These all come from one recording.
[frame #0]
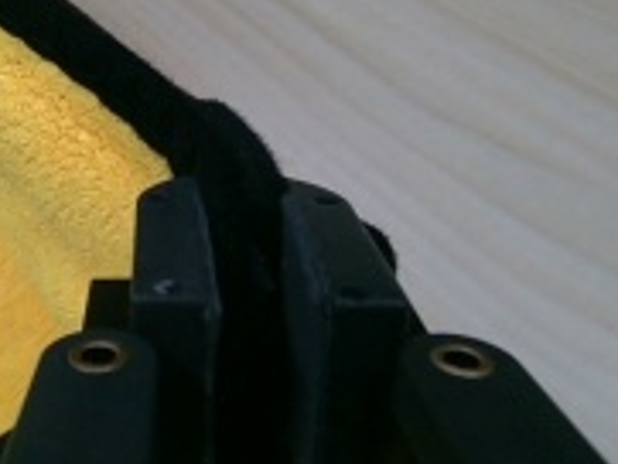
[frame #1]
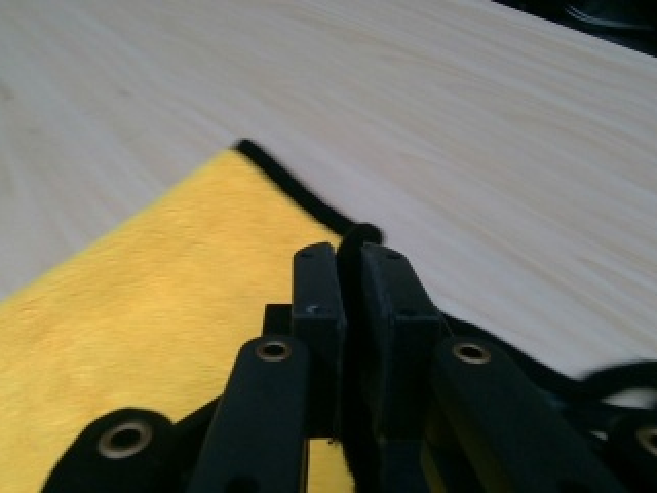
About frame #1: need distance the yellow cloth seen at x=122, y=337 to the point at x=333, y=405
About 12.7 cm

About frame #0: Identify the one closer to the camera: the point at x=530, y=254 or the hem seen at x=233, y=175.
The hem seen at x=233, y=175

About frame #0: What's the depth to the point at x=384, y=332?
About 7.6 cm

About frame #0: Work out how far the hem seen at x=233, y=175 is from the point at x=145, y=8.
About 17.0 cm

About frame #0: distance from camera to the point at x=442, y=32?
About 23.6 cm

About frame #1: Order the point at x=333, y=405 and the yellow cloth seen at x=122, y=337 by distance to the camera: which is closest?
The point at x=333, y=405

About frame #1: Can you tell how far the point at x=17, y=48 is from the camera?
About 31.2 cm

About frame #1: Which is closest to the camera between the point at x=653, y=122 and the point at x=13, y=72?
The point at x=653, y=122

